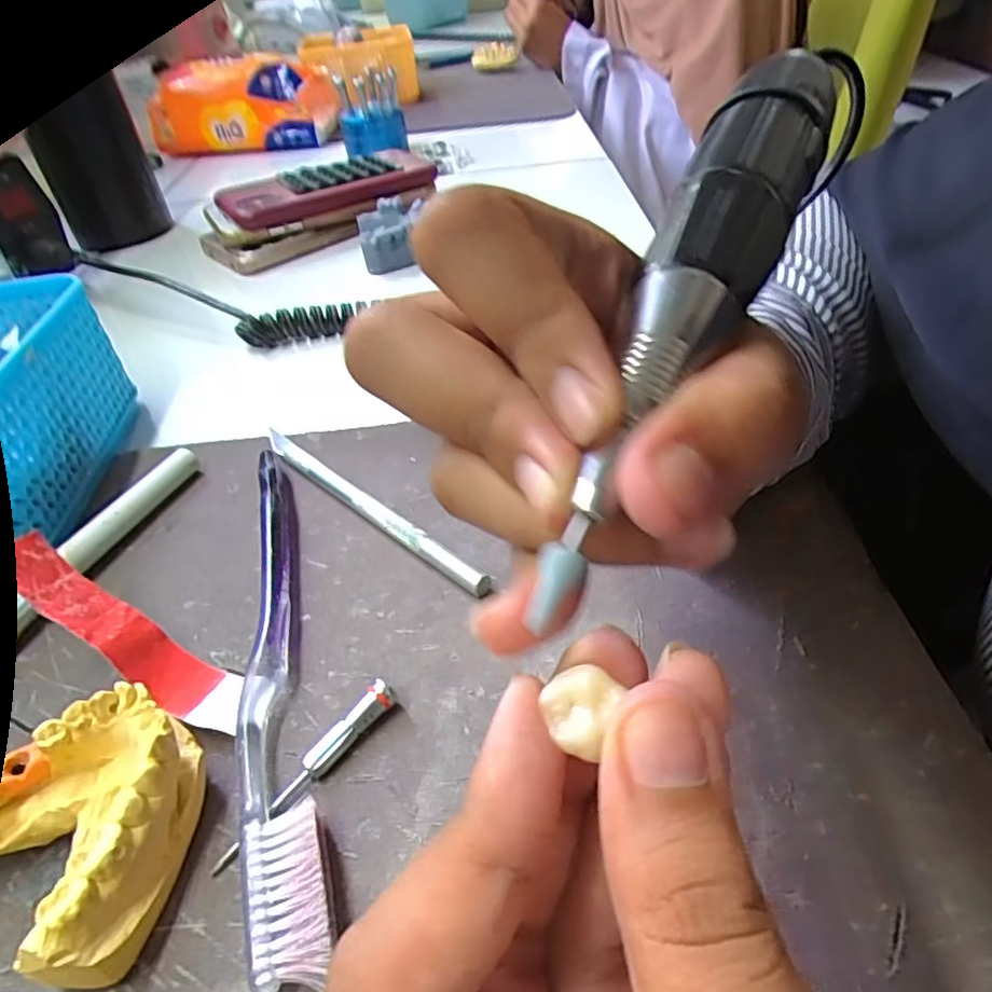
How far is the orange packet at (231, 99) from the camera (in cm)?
65.3
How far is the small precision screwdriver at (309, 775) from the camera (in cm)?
17.6
